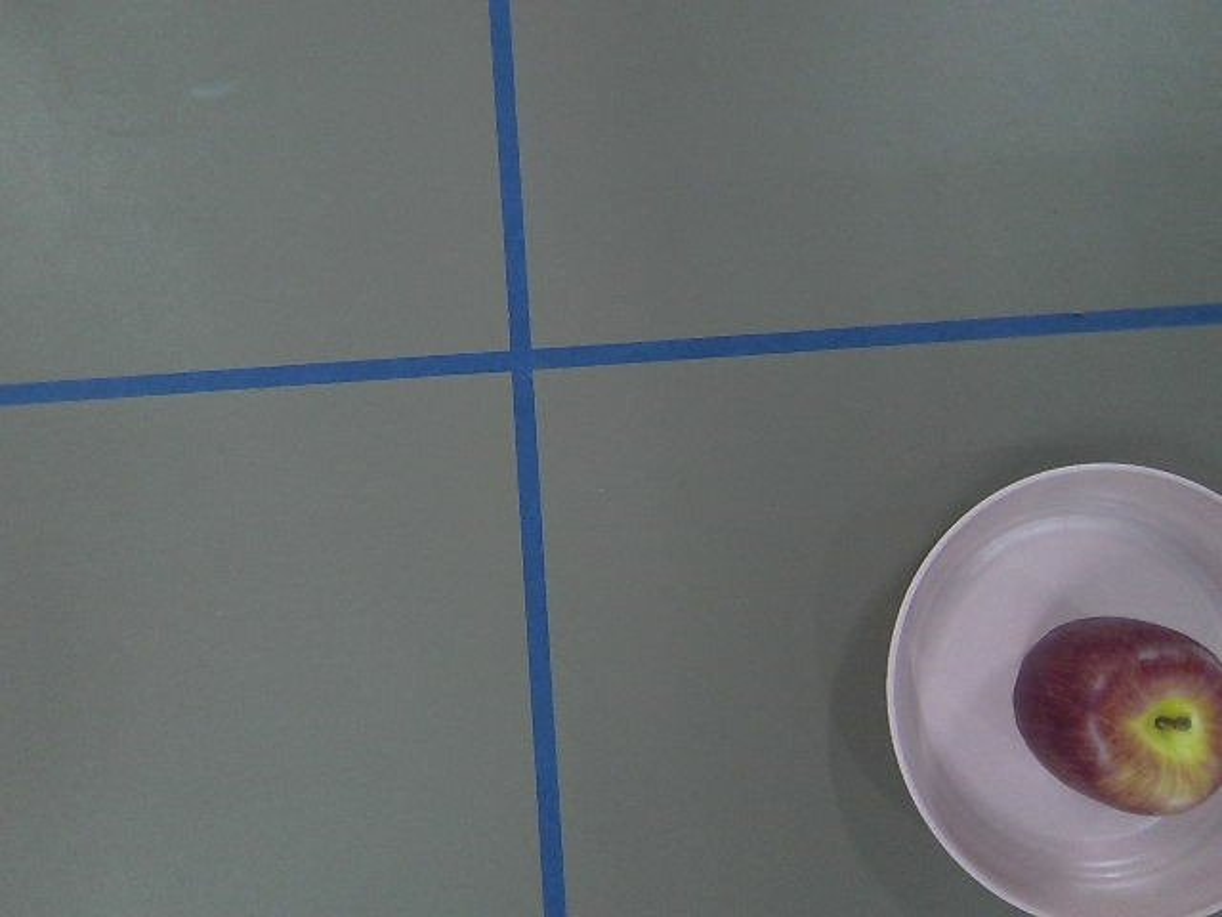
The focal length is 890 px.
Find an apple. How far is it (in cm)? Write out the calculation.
Position in the image: (1117, 696)
Opposite edges: (1116, 618), (1116, 807)
Size in pixels = 807 - 618 = 189 px
Actual size ≈ 7.5 cm
Depth = focal length · actual size / size in pixels = 890 · 7.5 / 189 = 35.3 cm
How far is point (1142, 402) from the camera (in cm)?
42.8
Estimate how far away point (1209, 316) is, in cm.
43.2
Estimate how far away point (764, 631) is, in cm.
41.8
